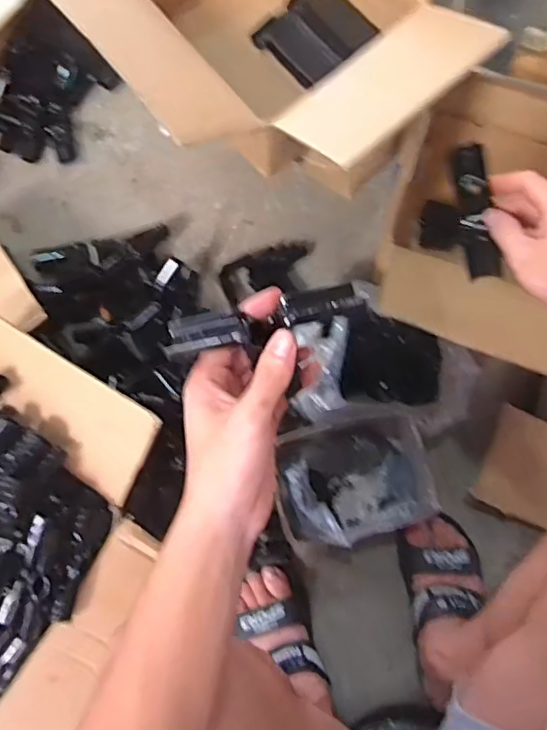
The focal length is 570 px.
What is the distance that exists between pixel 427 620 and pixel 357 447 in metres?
0.243

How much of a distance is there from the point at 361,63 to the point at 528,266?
409 mm

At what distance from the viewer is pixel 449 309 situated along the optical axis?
2.417ft

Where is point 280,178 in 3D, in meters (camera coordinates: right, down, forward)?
(0.012, -0.312, 0.952)

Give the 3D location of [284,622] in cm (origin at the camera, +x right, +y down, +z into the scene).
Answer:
(1.5, 34.3, 75.9)

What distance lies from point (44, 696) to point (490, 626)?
517 millimetres

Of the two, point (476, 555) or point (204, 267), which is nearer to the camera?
point (476, 555)

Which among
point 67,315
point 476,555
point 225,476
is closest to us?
point 225,476

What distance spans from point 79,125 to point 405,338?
0.682m

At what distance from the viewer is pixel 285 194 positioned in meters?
0.948

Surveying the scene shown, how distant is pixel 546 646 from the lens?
47.6 centimetres

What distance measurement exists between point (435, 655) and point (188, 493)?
502 mm

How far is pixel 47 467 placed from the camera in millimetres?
675

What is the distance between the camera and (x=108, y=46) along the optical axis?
0.649m

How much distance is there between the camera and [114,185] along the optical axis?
3.150 ft

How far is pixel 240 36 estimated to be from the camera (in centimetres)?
85.7

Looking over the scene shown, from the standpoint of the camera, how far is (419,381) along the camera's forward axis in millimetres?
870

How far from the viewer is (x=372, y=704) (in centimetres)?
77.6

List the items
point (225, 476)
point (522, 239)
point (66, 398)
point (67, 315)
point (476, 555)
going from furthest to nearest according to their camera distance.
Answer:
1. point (67, 315)
2. point (476, 555)
3. point (66, 398)
4. point (522, 239)
5. point (225, 476)

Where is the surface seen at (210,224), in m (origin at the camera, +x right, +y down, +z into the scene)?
(-0.106, -0.236, 0.958)

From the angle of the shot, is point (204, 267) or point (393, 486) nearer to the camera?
point (393, 486)

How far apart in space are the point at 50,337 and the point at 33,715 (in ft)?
1.647
